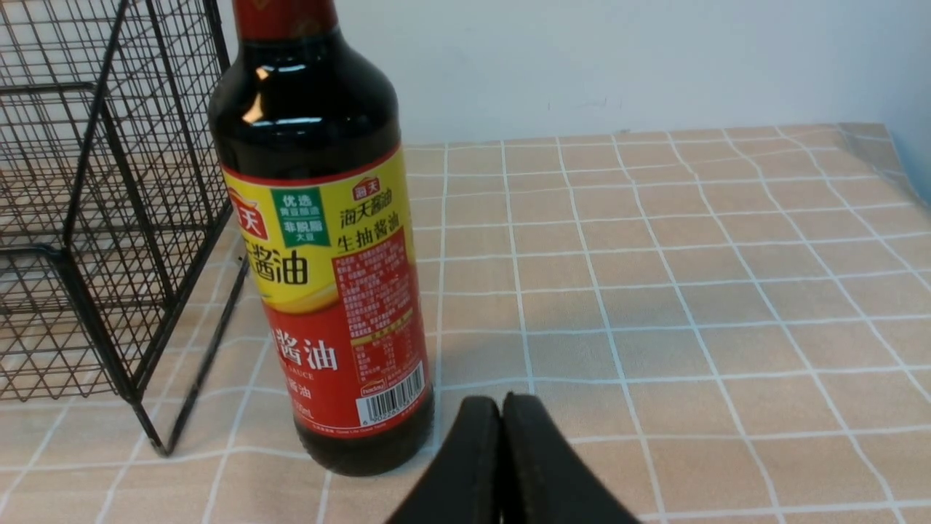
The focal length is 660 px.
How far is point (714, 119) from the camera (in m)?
0.591
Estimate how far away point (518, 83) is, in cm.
57.2
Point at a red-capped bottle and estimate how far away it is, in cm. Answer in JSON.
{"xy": [305, 129], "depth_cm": 19.2}
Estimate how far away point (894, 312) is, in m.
0.386
